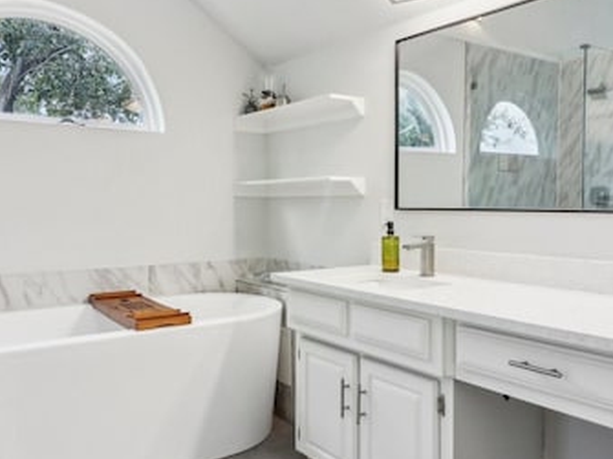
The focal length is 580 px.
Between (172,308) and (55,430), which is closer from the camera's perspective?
(55,430)

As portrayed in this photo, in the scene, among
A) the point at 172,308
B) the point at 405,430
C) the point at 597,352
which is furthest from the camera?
the point at 172,308

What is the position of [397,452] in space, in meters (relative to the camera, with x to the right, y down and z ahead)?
(0.31, 0.75, 1.94)

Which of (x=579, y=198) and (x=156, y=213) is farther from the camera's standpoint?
(x=156, y=213)

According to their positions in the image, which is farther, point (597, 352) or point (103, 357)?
point (103, 357)

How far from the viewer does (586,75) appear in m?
1.98

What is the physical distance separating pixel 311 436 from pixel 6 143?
2.07 m

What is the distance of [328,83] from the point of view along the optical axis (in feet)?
10.7

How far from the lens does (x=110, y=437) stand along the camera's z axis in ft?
7.99

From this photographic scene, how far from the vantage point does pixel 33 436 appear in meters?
2.27

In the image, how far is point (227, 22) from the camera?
3.52 m

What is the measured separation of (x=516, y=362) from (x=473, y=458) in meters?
0.48

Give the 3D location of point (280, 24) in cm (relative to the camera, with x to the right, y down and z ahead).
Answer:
(-14, -116, 329)

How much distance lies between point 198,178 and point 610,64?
236 centimetres

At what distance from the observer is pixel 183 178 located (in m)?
3.50

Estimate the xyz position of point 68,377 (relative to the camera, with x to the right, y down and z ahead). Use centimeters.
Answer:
(-95, 59, 233)

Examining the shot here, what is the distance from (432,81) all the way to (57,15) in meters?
2.02

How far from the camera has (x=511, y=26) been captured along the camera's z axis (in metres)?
2.23

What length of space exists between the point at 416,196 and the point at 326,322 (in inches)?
31.5

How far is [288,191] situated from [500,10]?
1.65 m

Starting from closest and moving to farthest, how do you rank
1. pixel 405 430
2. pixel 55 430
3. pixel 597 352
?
pixel 597 352 < pixel 405 430 < pixel 55 430

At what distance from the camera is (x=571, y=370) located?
1402mm

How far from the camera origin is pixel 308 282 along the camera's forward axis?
2.27 metres
